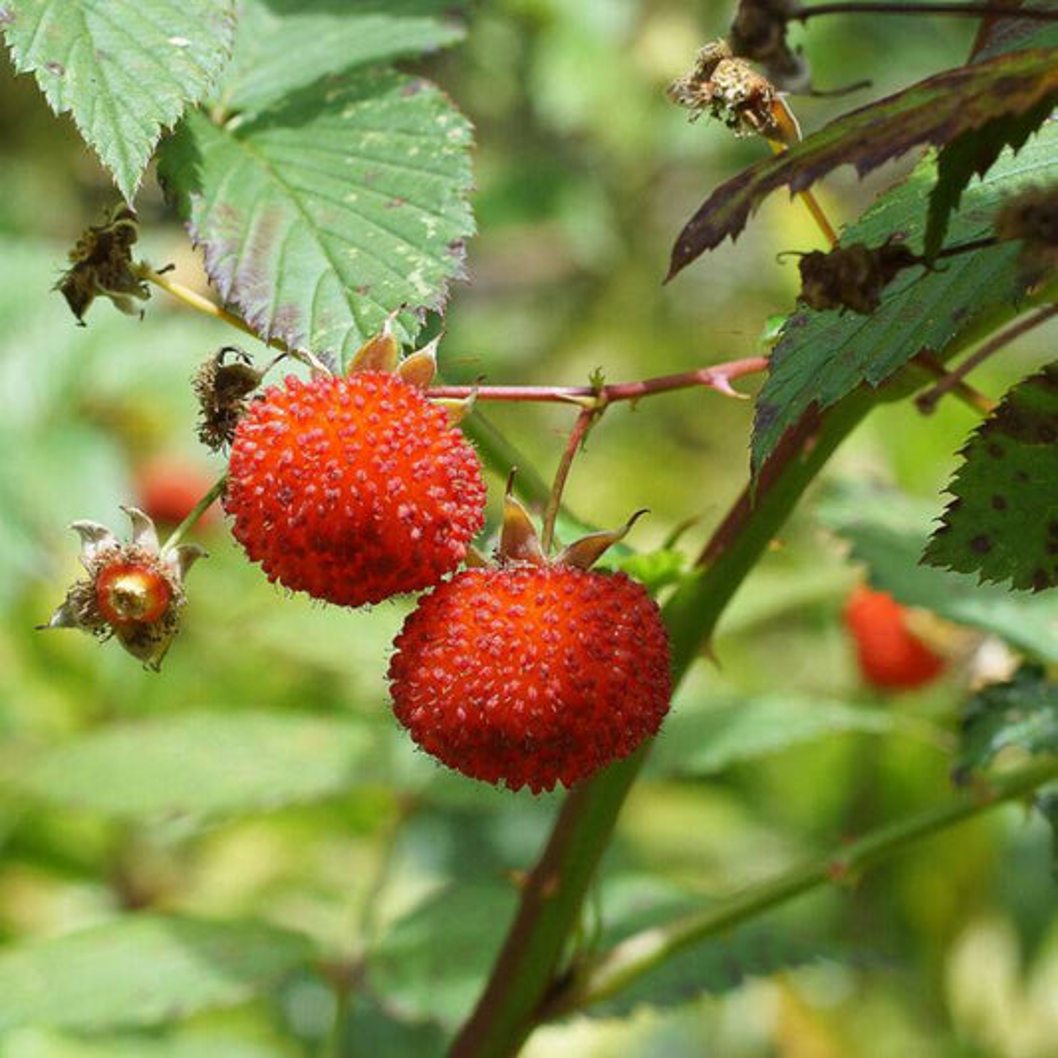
<question>Tell me the distance between the camera and the red raspberry fruit located at (532, 673). Roughly is fine.</question>
<answer>roughly 188 mm</answer>
<question>Give the 3D distance separating the leaf with brown spots located at (330, 205) and the red raspberry fruit located at (532, 673). Roughly is fine.</question>
<answer>roughly 48 mm</answer>
<question>width check, the red raspberry fruit located at (532, 673) vs 50 mm: is it wider
(yes/no)</question>
<answer>no</answer>
<question>How much is the width of the leaf with brown spots located at (330, 205)? Roughly is fine.</question>
<answer>roughly 22 mm</answer>
<question>From the camera, how far is the leaf with brown spots located at (330, 205)? Roughly is fine.</question>
<answer>roughly 215 mm</answer>
